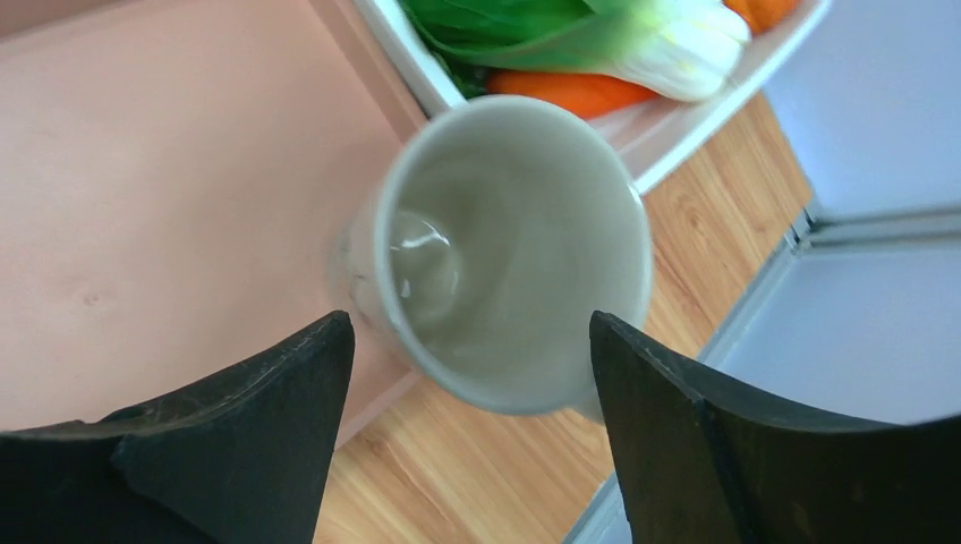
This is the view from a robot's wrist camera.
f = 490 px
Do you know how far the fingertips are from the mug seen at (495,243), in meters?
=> roughly 0.078 m
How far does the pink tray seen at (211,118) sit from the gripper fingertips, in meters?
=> roughly 0.168 m
